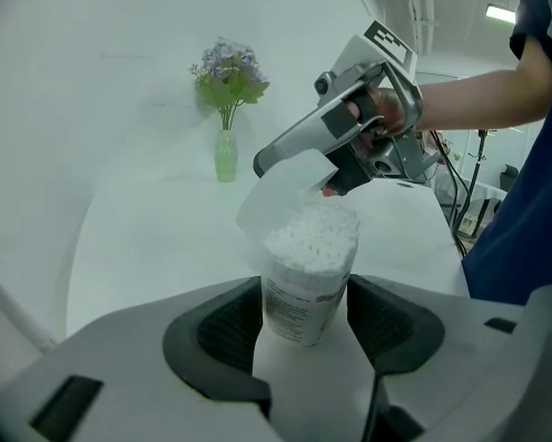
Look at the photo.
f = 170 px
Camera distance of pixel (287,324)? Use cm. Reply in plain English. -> In this image, the depth of pixel (287,324) is roughly 9.3 cm.
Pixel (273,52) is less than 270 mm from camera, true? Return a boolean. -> False
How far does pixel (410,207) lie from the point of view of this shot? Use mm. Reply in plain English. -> The estimated depth of pixel (410,207) from the camera is 314 mm.
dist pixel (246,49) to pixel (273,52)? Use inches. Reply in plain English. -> The 3D distance between pixel (246,49) and pixel (273,52) comes to 15.7 in.
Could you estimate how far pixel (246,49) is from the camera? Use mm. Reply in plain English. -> The range from the camera to pixel (246,49) is 216 mm.
